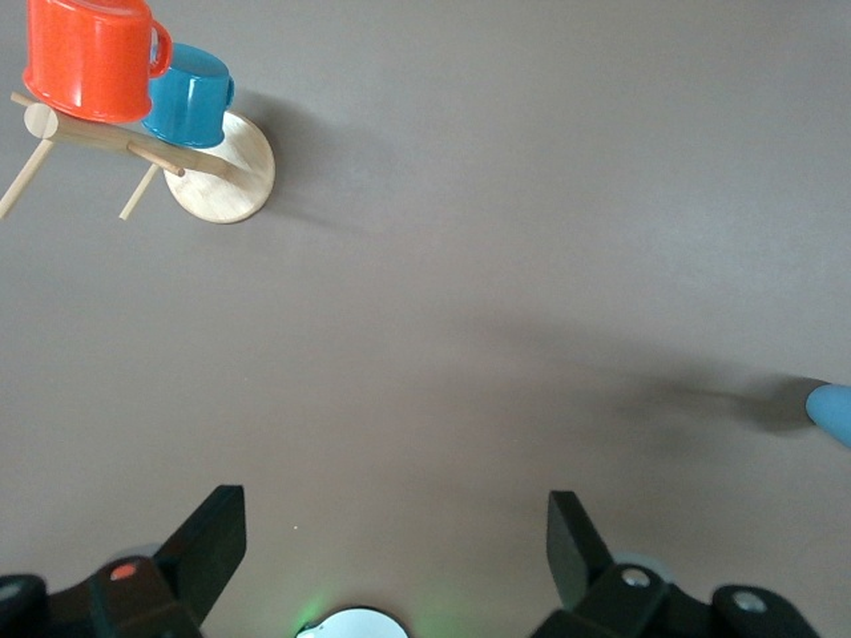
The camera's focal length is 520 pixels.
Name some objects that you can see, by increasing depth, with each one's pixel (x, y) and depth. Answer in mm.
red mug: [95, 60], 327 mm
blue mug: [190, 101], 461 mm
wooden mug rack: [230, 181], 605 mm
white round object: [236, 197], 610 mm
white round object: [653, 564], 716 mm

